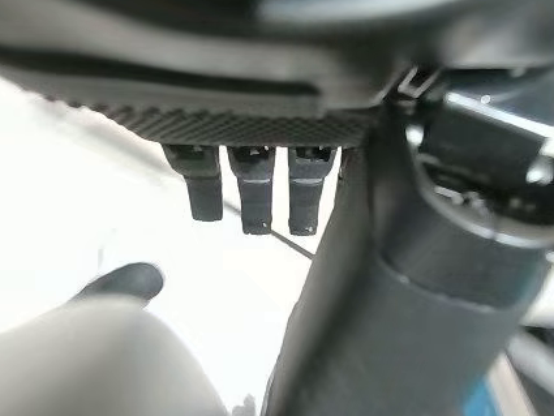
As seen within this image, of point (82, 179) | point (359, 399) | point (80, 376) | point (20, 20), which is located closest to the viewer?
point (20, 20)

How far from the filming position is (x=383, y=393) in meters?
0.07

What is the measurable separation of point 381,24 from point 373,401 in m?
0.06

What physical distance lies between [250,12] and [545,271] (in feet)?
0.15

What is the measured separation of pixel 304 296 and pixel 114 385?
0.08m

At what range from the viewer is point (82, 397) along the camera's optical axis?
0.12m

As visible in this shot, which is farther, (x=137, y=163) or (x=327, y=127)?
(x=137, y=163)

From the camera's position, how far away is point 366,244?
0.06 m

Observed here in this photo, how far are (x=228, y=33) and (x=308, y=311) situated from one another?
0.05m

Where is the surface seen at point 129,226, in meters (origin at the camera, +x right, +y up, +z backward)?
(-0.229, -0.032, -0.639)

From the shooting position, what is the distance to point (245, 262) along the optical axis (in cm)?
68.0

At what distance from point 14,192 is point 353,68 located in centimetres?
67.7

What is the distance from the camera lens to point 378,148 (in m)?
0.06

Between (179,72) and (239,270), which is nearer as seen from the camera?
(179,72)

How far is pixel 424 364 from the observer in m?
0.06

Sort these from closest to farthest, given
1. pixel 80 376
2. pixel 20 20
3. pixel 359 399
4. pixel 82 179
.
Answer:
pixel 20 20 → pixel 359 399 → pixel 80 376 → pixel 82 179

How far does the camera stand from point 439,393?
6.2 cm

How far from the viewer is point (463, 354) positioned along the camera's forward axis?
5.6 centimetres

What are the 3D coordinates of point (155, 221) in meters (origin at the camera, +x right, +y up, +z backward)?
(-0.192, -0.024, -0.648)

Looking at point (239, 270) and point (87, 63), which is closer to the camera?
point (87, 63)

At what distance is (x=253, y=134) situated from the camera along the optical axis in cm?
7.5

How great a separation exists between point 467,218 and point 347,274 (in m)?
0.02

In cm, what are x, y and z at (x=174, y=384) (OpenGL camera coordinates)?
(-3.6, -6.1, -13.3)
